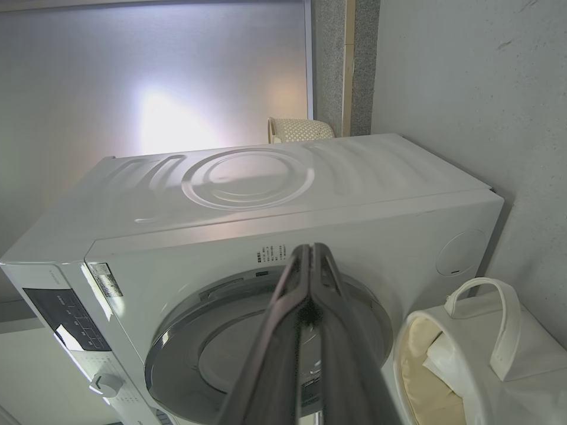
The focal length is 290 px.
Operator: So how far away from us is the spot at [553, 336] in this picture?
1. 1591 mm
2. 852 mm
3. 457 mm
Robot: 3
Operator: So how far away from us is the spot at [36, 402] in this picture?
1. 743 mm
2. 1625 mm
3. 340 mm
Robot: 2
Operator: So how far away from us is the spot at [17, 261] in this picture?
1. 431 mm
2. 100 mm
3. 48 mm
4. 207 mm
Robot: 1
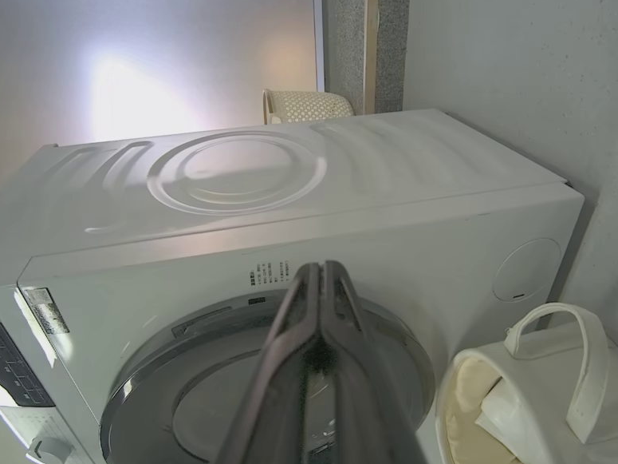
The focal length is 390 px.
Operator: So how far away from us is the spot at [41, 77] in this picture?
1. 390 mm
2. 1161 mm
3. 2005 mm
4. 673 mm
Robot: 2
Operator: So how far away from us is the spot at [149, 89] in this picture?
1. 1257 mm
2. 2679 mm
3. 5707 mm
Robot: 1
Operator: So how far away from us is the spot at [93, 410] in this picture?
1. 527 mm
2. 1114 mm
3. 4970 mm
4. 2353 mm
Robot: 1
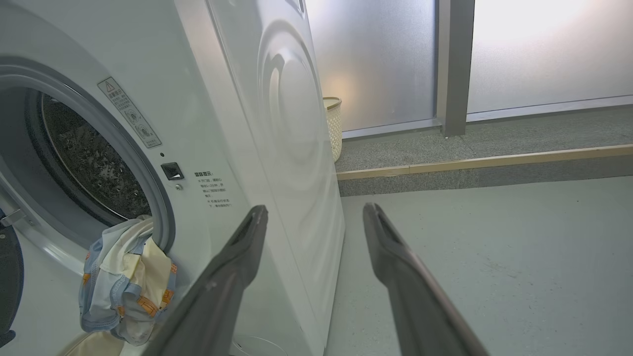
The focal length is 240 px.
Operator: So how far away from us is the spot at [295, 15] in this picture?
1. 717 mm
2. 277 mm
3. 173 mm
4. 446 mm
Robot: 4
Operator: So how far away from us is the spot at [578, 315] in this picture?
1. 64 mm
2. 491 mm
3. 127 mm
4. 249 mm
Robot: 2
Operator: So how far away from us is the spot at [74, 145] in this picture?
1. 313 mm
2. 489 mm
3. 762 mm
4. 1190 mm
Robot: 2
